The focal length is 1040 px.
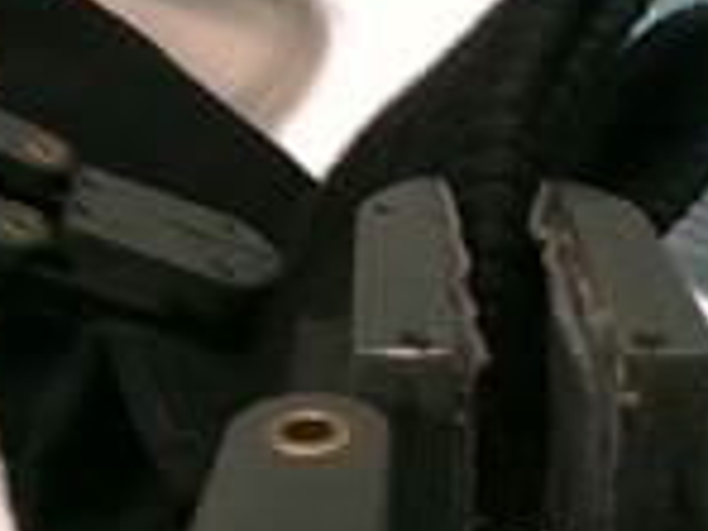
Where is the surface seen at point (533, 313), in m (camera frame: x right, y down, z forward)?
(0.016, 0.004, 0.093)

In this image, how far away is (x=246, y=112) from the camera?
0.799 ft

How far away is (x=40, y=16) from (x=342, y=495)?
21.3cm

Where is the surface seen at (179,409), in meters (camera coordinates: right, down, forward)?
(-0.028, 0.023, 0.174)

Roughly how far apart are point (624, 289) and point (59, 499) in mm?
135

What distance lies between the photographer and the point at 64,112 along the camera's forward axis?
24.0 centimetres

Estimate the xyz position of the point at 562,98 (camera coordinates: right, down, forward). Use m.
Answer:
(0.020, -0.016, 0.100)

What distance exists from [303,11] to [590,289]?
0.631 ft

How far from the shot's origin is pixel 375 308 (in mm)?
78

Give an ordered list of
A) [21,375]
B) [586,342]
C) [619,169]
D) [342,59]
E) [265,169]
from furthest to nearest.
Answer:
[342,59] → [265,169] → [21,375] → [619,169] → [586,342]

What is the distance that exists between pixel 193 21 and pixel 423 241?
7.98 inches

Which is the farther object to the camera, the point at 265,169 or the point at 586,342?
the point at 265,169

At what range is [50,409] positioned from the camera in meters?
0.19

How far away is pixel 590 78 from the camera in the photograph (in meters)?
0.10

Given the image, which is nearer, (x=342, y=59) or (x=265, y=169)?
(x=265, y=169)

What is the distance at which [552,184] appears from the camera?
0.10m

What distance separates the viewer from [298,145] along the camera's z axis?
23.6cm

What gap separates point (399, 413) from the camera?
0.07 meters

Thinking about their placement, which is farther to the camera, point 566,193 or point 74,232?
point 74,232

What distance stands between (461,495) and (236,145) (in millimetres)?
157

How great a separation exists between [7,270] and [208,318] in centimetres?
3.6

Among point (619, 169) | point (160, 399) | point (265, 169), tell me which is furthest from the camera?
point (265, 169)

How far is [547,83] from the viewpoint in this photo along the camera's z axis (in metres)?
0.10
